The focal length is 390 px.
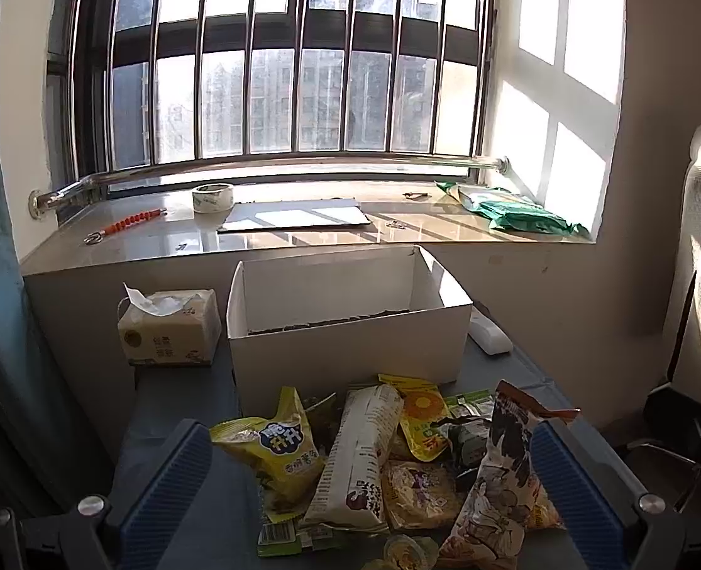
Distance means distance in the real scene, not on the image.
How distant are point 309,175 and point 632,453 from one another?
4.637 ft

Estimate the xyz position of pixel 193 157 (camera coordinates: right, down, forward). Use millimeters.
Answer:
(-409, -333, 912)

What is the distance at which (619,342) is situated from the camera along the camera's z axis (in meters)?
0.88

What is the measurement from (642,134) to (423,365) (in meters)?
0.71

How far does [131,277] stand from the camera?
55.7cm

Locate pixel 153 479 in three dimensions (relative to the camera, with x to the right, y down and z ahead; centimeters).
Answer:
(-4.8, 4.5, 7.5)

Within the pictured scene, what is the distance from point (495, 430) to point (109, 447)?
2.663 ft

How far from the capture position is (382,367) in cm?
45.6

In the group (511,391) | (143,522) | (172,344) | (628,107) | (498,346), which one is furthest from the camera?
(628,107)

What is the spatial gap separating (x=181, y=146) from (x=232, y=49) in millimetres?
286

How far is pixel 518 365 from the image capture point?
0.52 m

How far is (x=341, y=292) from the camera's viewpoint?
1.963 ft

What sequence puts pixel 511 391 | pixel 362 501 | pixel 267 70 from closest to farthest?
pixel 362 501 → pixel 511 391 → pixel 267 70

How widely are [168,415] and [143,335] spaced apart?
122 millimetres

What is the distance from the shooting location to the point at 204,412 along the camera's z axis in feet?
1.41

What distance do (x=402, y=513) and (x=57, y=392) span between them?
663 millimetres

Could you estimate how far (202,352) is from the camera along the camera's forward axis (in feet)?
1.63

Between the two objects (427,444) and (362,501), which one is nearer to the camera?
(362,501)

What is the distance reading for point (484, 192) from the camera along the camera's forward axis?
914 millimetres

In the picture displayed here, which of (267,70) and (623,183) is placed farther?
(267,70)

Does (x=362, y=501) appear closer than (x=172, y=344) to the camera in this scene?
Yes

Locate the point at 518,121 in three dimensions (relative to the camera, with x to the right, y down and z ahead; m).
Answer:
(0.462, -0.468, 0.946)

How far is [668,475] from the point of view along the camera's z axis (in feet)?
2.87
